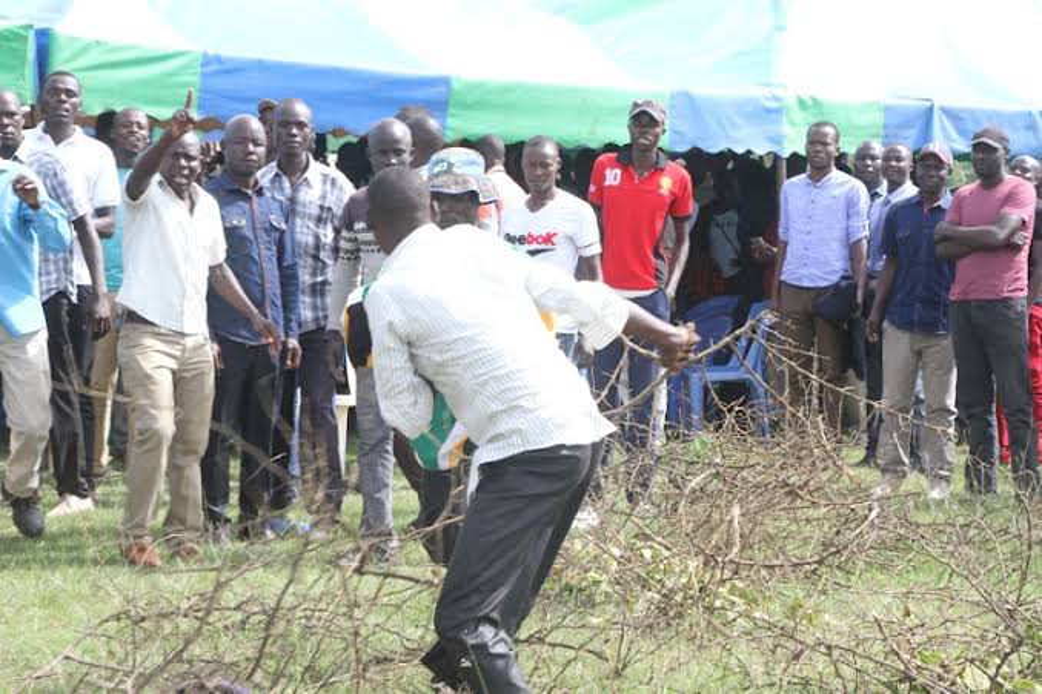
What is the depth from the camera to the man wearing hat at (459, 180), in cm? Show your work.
Edge pixels: (423, 166), (499, 219)
Real size parallel to the image plane ≈ 31.0 cm
Size in the image = sqrt((499 - 423)^2 + (219 - 166)^2) = 93 px
Focal length ≈ 2720 px
Distance = focal length * real size / size in the image = 2720 * 31.0 / 93 = 906.7 cm
